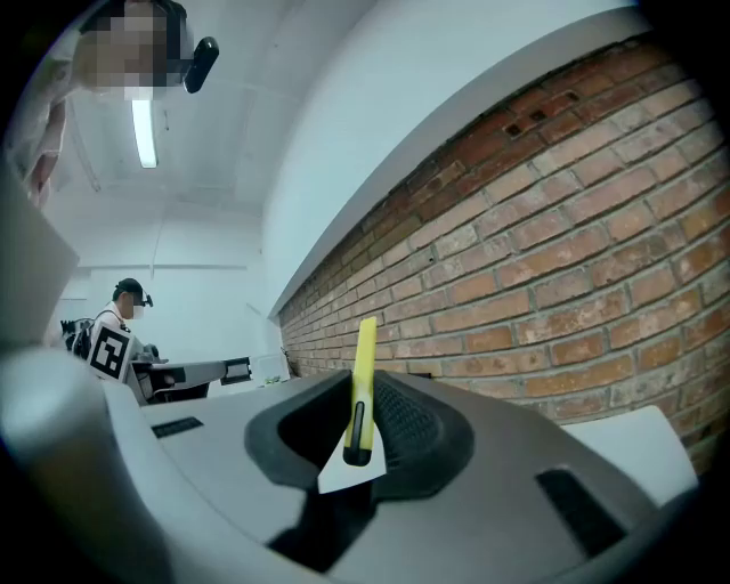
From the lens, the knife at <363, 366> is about 112mm away.
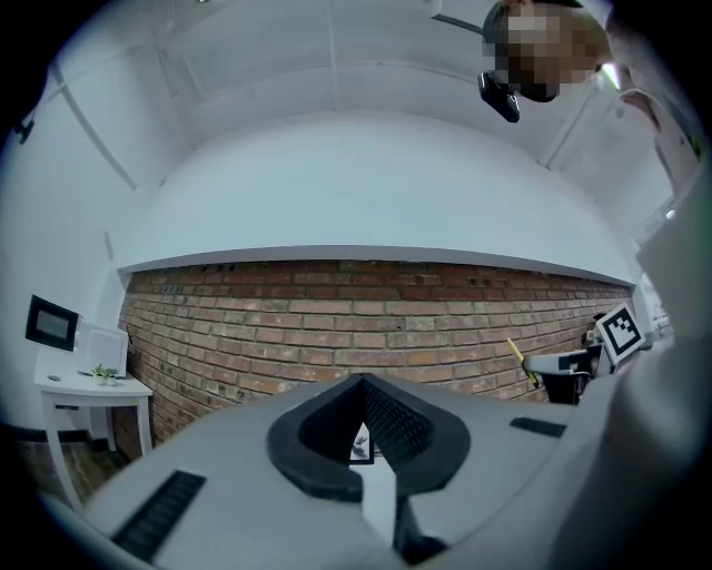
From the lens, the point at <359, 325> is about 576mm away.
